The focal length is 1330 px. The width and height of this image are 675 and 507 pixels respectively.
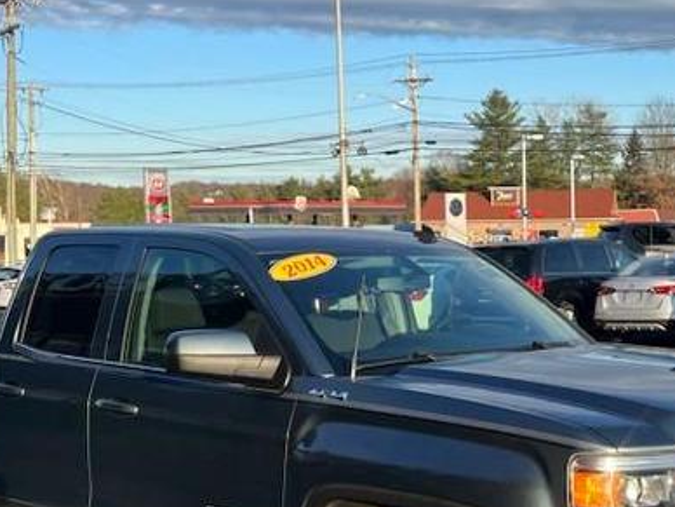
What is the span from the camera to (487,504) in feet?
12.8

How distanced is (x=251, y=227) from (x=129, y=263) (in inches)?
20.7

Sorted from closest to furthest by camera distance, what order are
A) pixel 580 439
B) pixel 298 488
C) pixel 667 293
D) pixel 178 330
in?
pixel 580 439, pixel 298 488, pixel 178 330, pixel 667 293

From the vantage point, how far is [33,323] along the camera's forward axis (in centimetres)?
595

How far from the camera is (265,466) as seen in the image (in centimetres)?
467

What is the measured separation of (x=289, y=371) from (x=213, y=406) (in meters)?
0.38

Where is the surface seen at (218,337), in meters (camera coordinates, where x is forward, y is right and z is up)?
(4.66, -0.41, -0.29)

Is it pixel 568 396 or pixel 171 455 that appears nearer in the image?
pixel 568 396

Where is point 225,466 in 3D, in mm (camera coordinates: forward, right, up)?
(4823, -400, -764)

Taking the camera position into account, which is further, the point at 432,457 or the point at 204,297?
the point at 204,297

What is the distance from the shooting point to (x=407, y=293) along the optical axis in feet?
17.4

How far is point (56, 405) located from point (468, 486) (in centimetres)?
225

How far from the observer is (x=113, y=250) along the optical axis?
580 centimetres

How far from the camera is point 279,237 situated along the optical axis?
5400 mm

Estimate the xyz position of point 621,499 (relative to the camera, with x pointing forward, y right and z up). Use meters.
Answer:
(3.78, 0.82, -0.71)

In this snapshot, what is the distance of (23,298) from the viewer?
6.05m

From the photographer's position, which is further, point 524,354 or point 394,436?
point 524,354

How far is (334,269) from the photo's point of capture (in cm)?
521

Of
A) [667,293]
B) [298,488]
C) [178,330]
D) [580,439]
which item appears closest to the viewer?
[580,439]

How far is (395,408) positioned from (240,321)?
3.32ft

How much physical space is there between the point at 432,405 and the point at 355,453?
32 centimetres

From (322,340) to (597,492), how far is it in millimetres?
1378

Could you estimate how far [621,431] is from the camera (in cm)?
382
